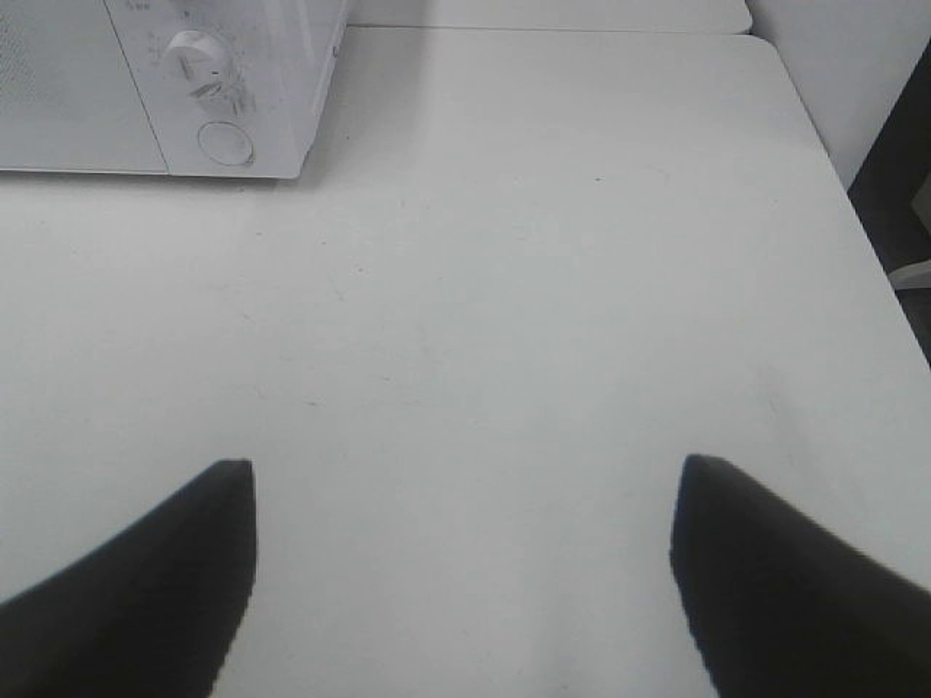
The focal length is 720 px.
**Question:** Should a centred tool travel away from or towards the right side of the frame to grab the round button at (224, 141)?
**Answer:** Away from.

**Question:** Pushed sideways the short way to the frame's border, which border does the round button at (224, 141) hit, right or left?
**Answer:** Left.

